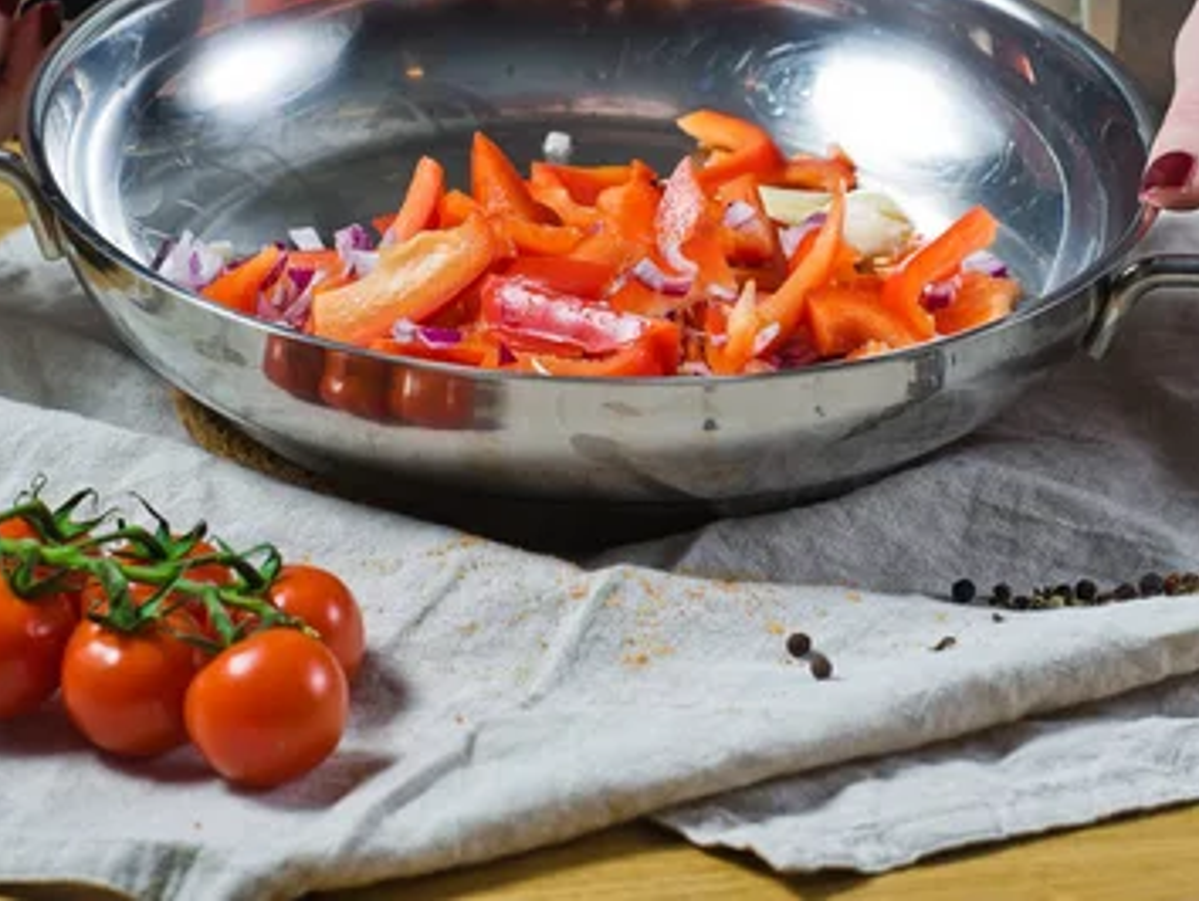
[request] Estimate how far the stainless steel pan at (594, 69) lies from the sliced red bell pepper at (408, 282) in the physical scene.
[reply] 7.5 inches
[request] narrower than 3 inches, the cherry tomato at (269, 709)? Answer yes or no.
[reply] yes
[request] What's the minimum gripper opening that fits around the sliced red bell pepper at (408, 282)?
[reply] 0.8 inches
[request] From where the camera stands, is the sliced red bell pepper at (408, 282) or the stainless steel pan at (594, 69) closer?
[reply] the sliced red bell pepper
